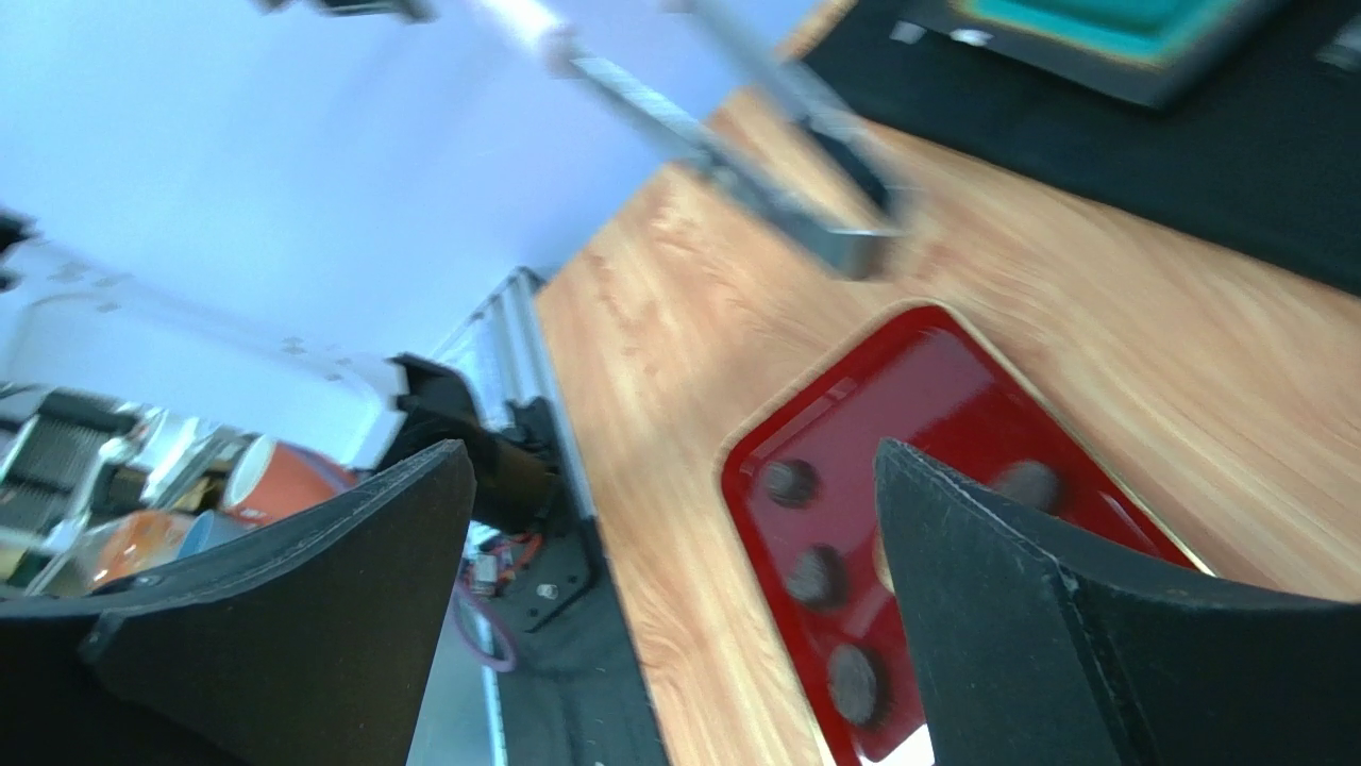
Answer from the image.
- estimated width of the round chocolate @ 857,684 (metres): 0.025
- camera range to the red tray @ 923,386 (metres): 0.368
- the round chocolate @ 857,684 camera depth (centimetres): 30.5
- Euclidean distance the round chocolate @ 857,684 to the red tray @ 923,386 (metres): 0.156
